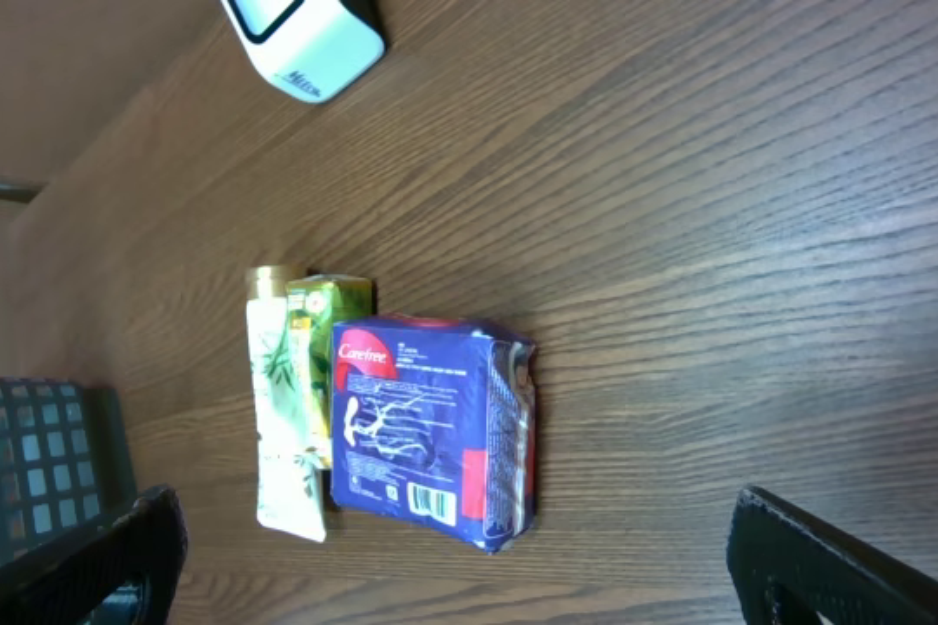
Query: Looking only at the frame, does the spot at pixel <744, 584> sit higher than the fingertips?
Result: no
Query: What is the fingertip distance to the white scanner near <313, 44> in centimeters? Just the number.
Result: 38.2
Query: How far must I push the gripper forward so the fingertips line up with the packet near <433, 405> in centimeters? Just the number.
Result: 19.0
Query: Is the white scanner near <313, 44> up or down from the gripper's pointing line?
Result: up
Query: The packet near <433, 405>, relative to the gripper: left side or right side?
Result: left
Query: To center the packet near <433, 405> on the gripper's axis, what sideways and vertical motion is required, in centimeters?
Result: 1.2 left and 10.6 down
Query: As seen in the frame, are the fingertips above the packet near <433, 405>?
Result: no
